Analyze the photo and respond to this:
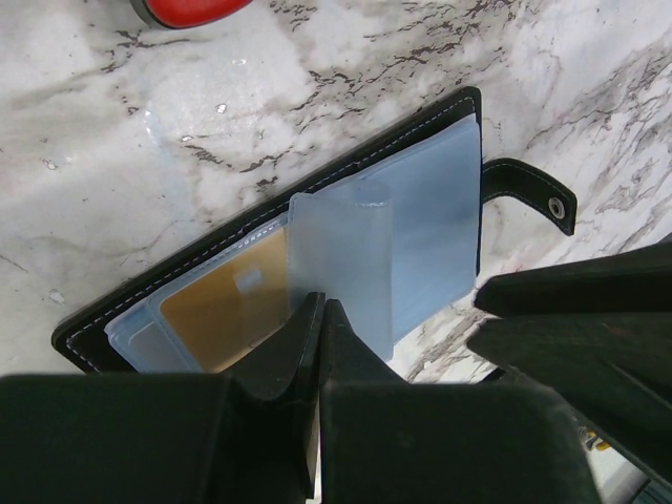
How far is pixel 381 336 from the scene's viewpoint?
0.180 meters

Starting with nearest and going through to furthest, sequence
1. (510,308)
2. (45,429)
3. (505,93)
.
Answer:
1. (45,429)
2. (510,308)
3. (505,93)

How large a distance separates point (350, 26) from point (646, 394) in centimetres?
13.1

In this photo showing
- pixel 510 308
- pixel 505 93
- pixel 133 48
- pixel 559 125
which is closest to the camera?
pixel 133 48

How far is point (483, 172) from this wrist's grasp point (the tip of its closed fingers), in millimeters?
95

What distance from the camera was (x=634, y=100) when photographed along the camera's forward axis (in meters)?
0.235

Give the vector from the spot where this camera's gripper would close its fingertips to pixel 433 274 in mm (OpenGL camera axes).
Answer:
(48, 11, -34)

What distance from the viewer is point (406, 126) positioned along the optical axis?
0.140m

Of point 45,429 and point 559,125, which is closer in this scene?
point 45,429

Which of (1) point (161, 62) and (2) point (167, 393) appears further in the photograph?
(1) point (161, 62)

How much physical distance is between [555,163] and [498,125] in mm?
65

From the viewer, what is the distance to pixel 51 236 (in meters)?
0.098

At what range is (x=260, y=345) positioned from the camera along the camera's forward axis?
0.316ft

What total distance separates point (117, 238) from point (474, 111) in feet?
0.426

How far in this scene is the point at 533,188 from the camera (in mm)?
178

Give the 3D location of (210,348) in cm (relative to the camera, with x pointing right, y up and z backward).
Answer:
(-4.1, -2.9, -13.0)

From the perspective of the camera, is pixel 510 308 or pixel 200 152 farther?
pixel 510 308

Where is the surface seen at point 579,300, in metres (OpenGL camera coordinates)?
(0.075, -0.014, -0.127)

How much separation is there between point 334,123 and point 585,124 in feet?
0.531

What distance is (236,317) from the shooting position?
0.429ft

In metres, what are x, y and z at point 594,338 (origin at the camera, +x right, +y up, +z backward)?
(0.068, -0.022, -0.109)

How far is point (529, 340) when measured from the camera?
0.118 m

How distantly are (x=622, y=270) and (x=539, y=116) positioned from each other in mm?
100

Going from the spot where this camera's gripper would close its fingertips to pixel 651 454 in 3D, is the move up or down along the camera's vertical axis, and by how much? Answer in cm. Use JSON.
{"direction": "down", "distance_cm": 3.8}

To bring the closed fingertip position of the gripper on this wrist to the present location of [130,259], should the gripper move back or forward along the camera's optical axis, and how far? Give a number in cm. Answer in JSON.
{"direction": "back", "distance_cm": 3.7}

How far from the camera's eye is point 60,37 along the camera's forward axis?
81 millimetres

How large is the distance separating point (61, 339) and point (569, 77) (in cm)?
22.2
